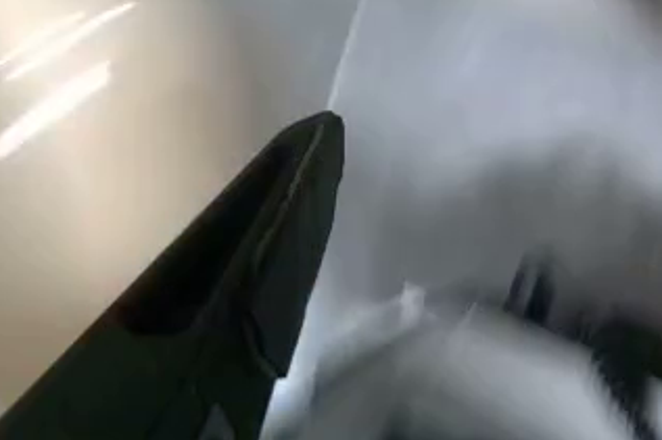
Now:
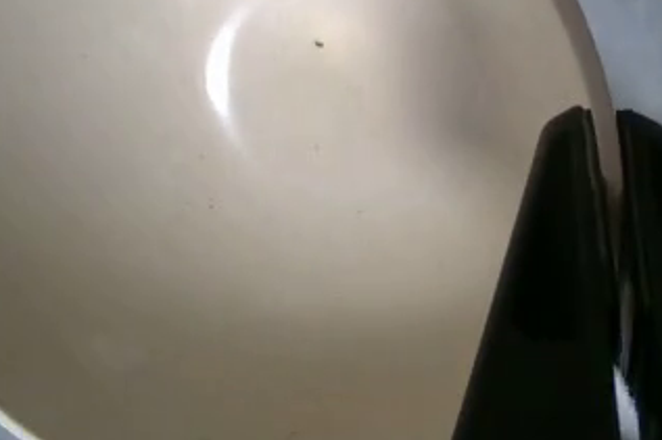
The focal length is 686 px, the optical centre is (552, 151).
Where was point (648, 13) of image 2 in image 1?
[646, 92]
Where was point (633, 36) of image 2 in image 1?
[634, 114]
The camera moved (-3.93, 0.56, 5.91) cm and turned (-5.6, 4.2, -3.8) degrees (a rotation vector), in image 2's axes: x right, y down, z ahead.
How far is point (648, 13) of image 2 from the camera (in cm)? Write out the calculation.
Match in image 1: (646, 92)
Lens distortion: small
Without the rotation = (646, 92) rotated by (5.6, -4.2, 3.8) degrees = (602, 29)
Disparity in x = 602 - 648 = -46 px
Pixels from centre = 602 - 552 = 50 px
Depth = (focal length · move right - pixels from centre · move ahead) / disparity = (686 · (-3.93) - 50 · 5.91) / (-46) = (-2695.98 - 295.5) / (-46) = -2991.48 / (-46) = 65.0 cm
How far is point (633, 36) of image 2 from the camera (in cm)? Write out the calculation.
Match in image 1: (634, 114)
Lens distortion: small
Without the rotation = (634, 114) rotated by (5.6, -4.2, 3.8) degrees = (588, 51)
Disparity in x = 588 - 633 = -45 px
Pixels from centre = 588 - 552 = 36 px
Depth = (focal length · move right - pixels from centre · move ahead) / disparity = (686 · (-3.93) - 36 · 5.91) / (-45) = (-2695.98 - 212.76) / (-45) = -2908.74 / (-45) = 64.6 cm
